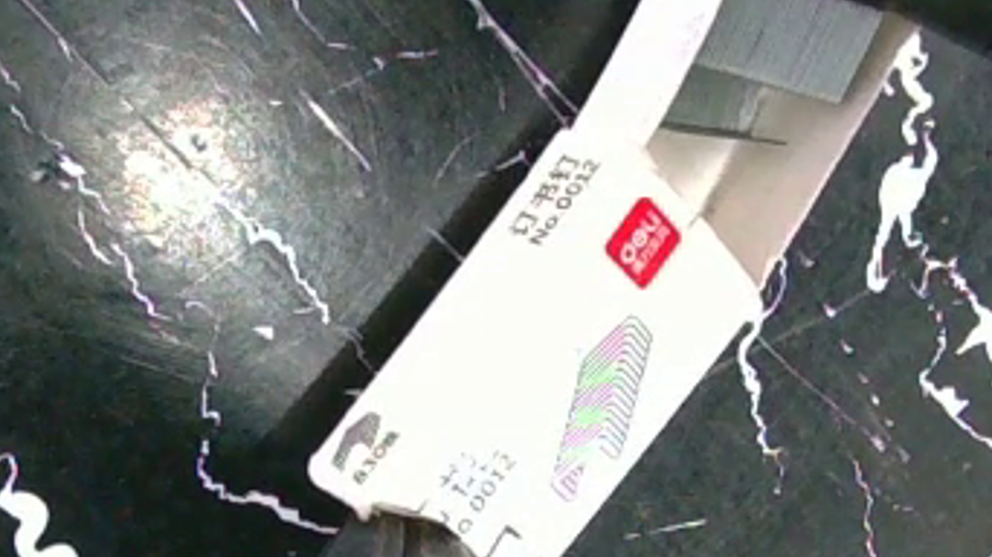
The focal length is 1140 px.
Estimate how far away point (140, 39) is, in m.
0.119
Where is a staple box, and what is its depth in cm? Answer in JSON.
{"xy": [569, 369], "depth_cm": 13.4}
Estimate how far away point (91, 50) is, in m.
0.117
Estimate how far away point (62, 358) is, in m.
0.126
